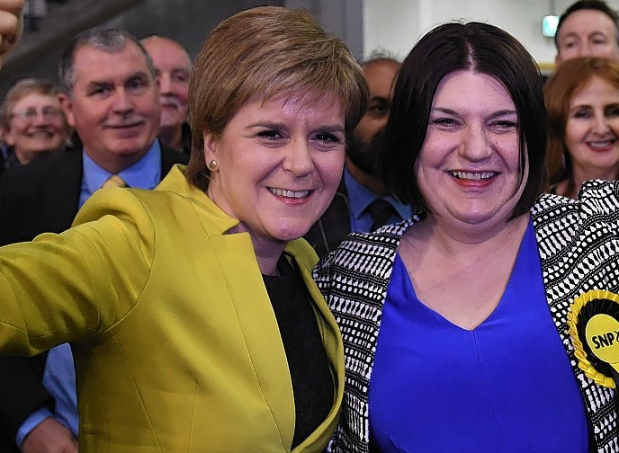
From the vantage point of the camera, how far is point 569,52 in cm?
371

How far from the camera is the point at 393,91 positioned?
6.24 ft

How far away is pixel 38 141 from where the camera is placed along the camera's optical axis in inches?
165

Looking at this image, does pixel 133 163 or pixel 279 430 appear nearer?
pixel 279 430

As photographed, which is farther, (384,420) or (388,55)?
(388,55)

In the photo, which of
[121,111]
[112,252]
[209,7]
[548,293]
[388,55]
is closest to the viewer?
[112,252]

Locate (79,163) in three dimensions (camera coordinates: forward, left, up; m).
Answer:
(2.79, 0.65, 0.18)

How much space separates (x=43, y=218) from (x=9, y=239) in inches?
4.1

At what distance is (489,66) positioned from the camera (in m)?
1.76

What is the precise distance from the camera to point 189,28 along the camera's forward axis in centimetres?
1315

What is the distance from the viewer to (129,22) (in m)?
13.1

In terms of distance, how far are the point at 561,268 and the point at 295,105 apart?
0.56m

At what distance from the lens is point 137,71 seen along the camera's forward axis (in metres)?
2.87

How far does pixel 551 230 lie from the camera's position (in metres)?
1.76

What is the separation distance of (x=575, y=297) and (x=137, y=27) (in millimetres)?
12055

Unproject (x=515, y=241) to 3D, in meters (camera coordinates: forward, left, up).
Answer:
(1.80, -0.39, -0.03)

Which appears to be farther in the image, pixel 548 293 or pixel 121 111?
pixel 121 111

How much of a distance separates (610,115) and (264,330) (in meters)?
1.66

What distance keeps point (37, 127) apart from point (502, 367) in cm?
301

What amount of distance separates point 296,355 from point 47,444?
106 centimetres

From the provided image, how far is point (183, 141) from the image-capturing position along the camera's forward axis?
12.7ft

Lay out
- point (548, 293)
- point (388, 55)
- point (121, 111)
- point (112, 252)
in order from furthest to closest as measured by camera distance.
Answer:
point (388, 55) → point (121, 111) → point (548, 293) → point (112, 252)

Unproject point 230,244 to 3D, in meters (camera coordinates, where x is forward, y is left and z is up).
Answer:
(1.51, 0.12, -0.03)
